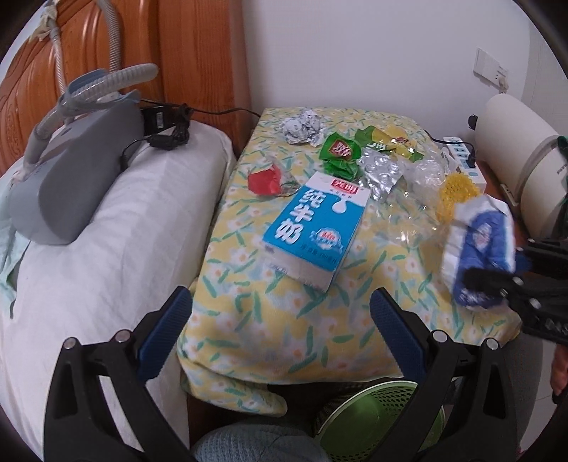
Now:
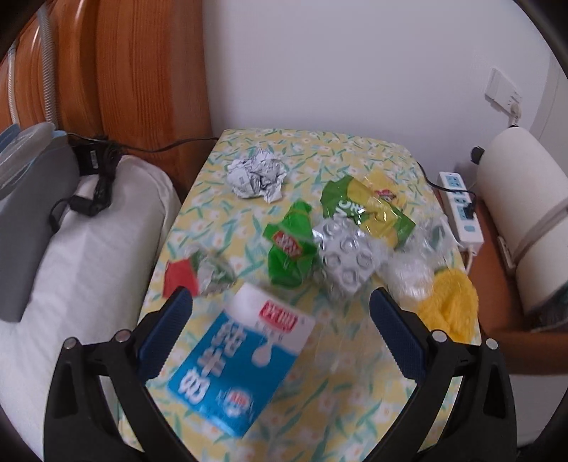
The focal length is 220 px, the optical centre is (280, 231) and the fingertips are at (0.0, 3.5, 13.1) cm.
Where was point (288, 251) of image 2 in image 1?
[343, 153]
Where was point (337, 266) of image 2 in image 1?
[375, 172]
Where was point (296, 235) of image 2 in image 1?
[347, 143]
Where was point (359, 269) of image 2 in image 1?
[391, 174]
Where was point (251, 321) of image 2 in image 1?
[326, 189]
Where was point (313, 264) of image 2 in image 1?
[358, 172]
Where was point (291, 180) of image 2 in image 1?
[327, 135]
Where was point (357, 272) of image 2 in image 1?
[390, 175]
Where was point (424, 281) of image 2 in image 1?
[438, 174]
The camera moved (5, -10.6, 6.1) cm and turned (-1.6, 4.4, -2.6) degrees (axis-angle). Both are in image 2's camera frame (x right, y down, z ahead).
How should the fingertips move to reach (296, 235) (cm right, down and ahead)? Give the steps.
Match in image 1: (347, 143)
Lens distortion: too large to triangulate
Depth ≈ 16.5 cm
Right of the camera = (x − centre x) × depth / focal length = (296 − 280) × 16.5 / 220 = 1.2 cm
Down from the camera = (y − centre y) × depth / focal length = (235 − 231) × 16.5 / 220 = 0.3 cm
From the fingertips = (right, down, depth) − fingertips = (1.2, 0.3, 16.5) − (0.0, 3.5, 13.1) = (1.2, -3.2, 3.4) cm
If I closed now, would that point be between the fingertips? no
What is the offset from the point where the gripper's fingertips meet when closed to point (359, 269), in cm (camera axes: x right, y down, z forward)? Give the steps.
Match in image 1: (391, 174)
Lens distortion: too large to triangulate
Depth ≈ 18.8 cm
Right of the camera ≈ 7.1 cm
Down from the camera ≈ 3.4 cm
From the fingertips = (right, down, depth) − fingertips = (7.1, 3.4, 18.8) − (0.0, 3.5, 13.1) = (7.1, -0.1, 5.7) cm
If I closed now, would that point be between the fingertips? no
